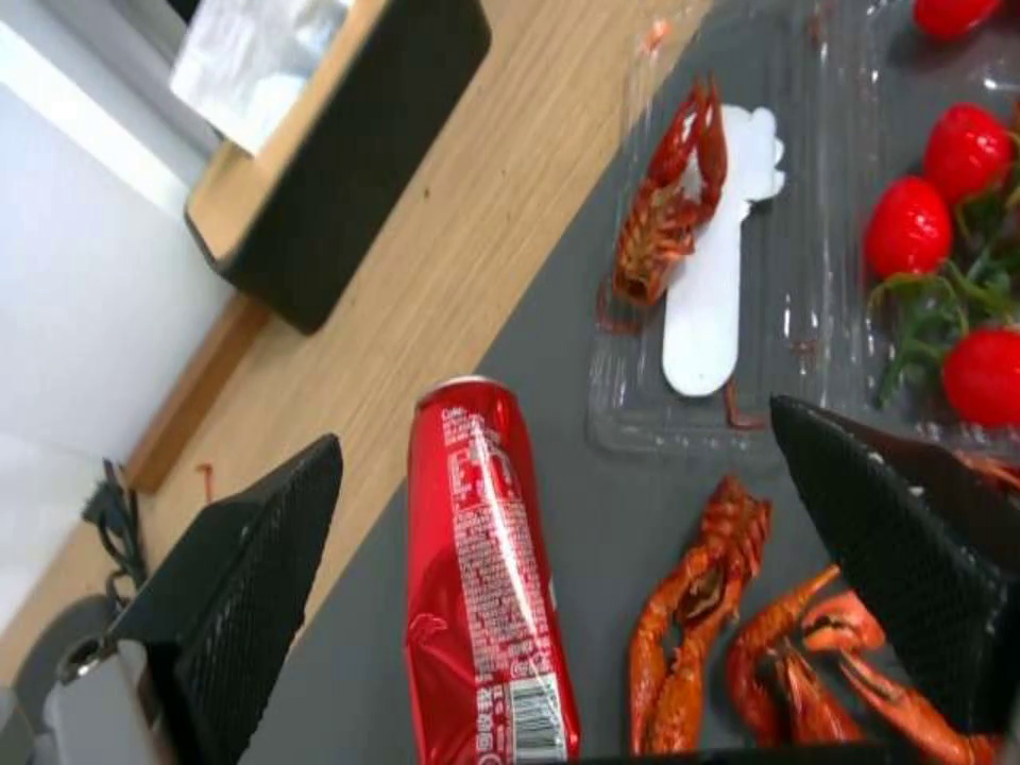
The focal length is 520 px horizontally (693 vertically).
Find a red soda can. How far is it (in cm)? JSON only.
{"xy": [485, 574], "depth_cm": 22.0}
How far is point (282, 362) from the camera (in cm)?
40.2
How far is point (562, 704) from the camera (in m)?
0.200
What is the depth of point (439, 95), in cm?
37.4
